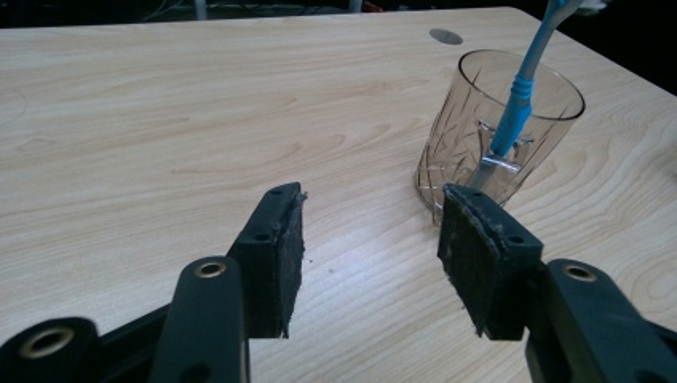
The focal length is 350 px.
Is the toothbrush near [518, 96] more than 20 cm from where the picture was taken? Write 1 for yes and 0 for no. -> 0
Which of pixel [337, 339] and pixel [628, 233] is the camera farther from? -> Pixel [628, 233].
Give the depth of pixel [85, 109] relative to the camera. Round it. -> 27 cm.
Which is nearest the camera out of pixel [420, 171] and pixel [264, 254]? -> Pixel [264, 254].
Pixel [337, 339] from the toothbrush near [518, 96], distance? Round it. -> 15 cm.
